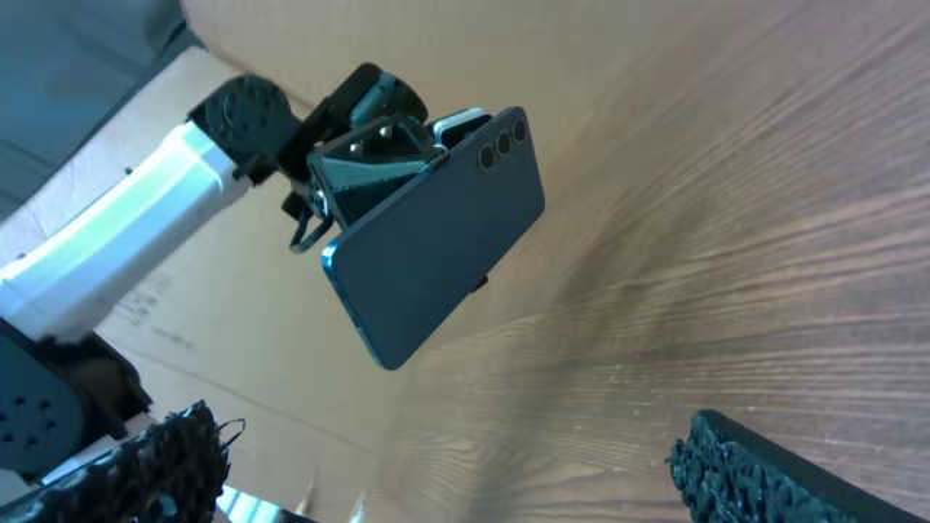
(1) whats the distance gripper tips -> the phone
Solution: 14.1 cm.
